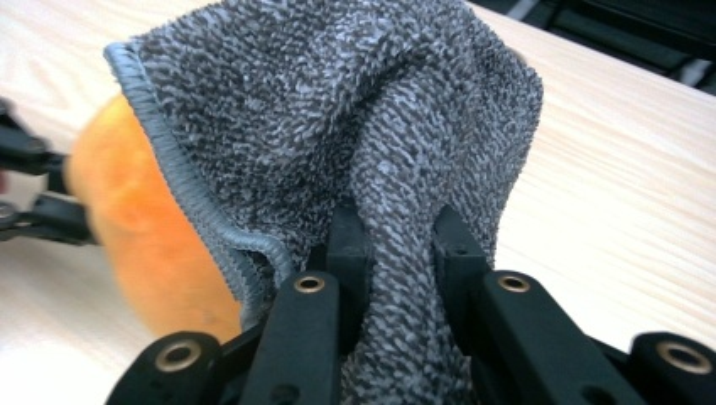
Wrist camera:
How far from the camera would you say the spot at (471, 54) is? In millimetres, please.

93

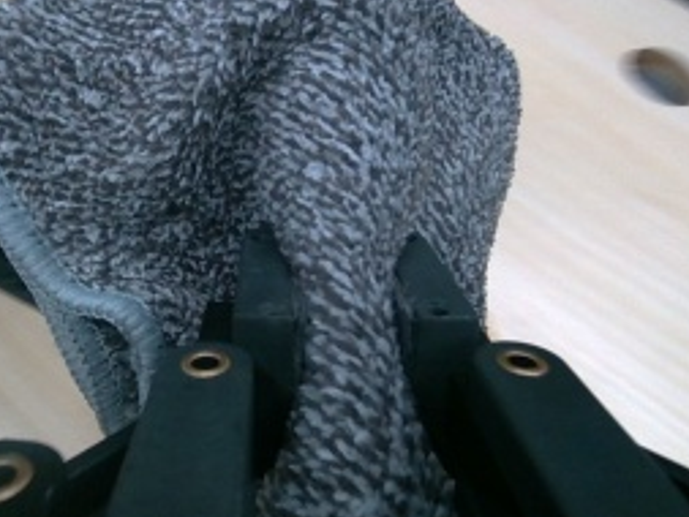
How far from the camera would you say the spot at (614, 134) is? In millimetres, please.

354

